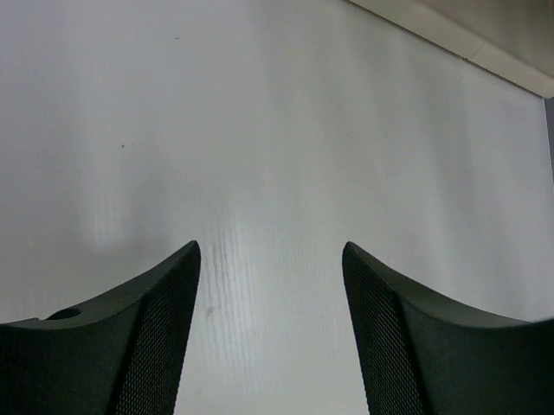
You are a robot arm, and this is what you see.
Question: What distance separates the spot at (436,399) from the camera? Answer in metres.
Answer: About 0.068 metres from the camera.

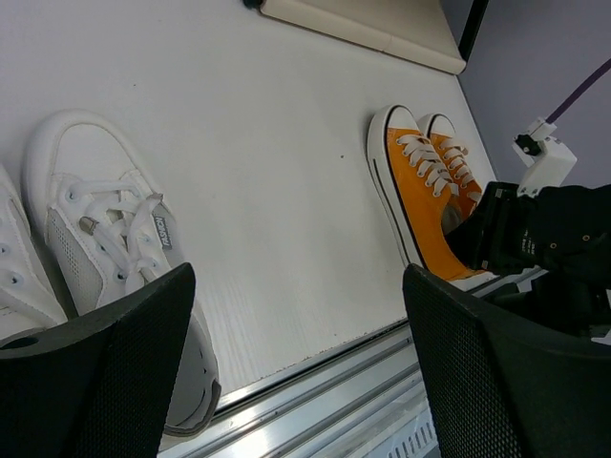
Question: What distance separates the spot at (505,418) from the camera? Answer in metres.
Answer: About 0.076 metres from the camera.

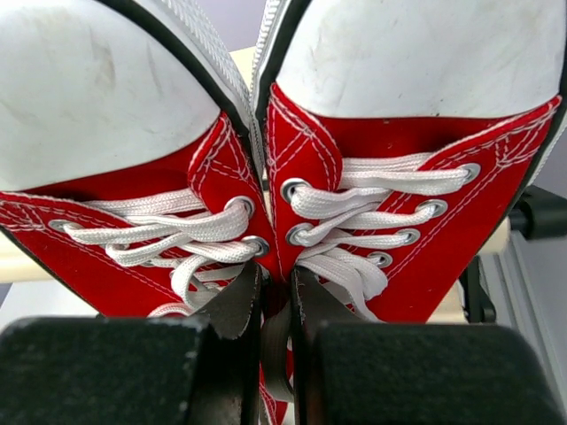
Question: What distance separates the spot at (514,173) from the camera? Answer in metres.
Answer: About 0.097 metres from the camera.

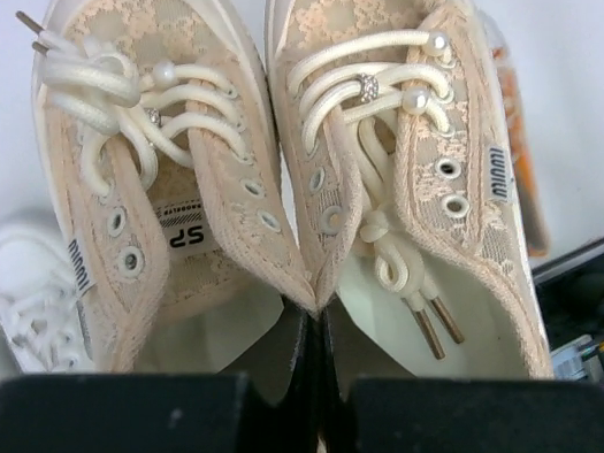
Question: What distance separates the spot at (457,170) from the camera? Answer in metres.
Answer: About 0.148 metres from the camera.

